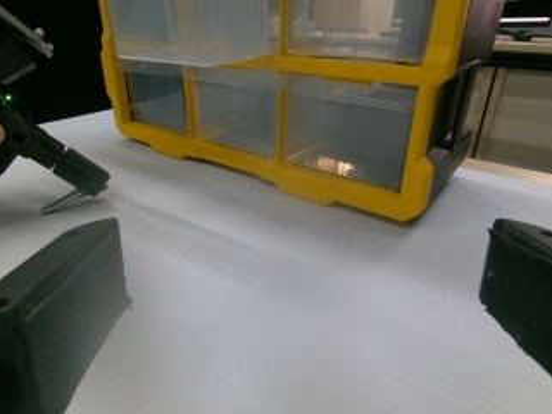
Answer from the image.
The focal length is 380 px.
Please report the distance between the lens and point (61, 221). 11.8 inches
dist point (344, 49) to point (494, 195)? 7.8 inches
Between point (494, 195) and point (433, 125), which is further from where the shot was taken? point (494, 195)
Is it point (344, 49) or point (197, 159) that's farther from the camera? point (197, 159)
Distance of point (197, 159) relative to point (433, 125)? 10.1 inches
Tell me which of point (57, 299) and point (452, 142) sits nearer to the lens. point (57, 299)
